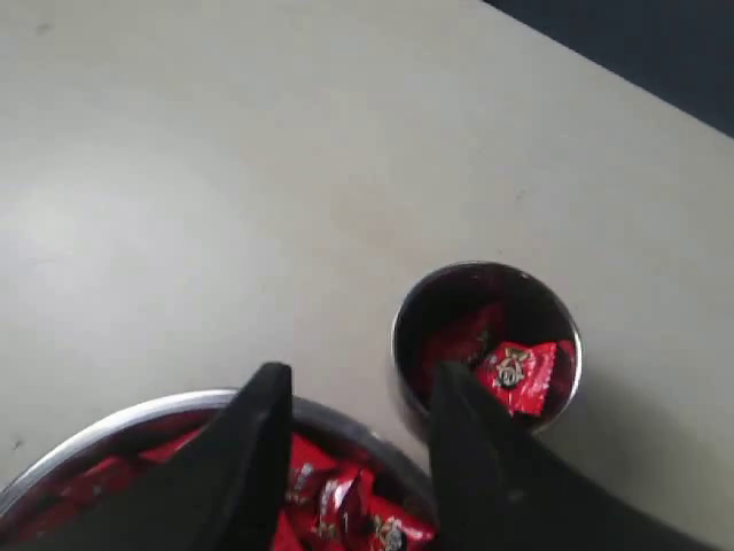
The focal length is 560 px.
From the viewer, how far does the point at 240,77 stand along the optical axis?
351mm

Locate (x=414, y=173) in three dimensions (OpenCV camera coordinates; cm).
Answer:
(2.7, -4.3, 31.3)

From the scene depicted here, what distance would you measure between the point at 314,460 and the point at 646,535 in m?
0.191

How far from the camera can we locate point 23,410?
11.06 inches

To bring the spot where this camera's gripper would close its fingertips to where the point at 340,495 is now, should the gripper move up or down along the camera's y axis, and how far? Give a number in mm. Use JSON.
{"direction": "down", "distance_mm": 69}

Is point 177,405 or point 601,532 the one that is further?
point 177,405

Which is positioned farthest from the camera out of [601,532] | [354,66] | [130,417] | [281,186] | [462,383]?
[354,66]

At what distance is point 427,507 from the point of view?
8.57 inches

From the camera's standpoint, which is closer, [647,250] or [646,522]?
[646,522]

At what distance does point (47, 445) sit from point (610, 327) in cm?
27.5

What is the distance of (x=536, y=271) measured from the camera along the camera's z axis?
0.934ft

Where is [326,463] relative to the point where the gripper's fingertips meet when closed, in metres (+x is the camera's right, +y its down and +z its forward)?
(-0.016, 0.056, 0.116)

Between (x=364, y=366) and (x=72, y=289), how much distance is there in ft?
0.533

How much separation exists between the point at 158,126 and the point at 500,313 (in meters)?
0.234

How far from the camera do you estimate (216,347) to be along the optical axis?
11.21 inches

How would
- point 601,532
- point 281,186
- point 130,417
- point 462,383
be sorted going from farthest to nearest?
point 281,186
point 130,417
point 462,383
point 601,532

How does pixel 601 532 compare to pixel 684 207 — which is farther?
pixel 684 207

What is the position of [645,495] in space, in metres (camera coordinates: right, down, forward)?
(0.119, 0.104, 0.243)

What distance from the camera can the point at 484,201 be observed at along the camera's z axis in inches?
11.90

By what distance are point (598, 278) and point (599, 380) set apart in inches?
1.98

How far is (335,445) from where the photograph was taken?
237 millimetres

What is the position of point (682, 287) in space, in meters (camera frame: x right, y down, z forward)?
(0.153, 0.017, 0.275)

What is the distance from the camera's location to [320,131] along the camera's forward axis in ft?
1.082

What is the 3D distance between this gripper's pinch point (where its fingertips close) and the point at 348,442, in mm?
121

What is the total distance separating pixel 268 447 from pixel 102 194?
0.912 feet

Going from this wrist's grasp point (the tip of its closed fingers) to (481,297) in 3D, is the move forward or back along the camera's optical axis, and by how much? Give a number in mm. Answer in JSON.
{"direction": "forward", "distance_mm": 107}

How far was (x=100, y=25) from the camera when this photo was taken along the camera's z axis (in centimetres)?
38.0
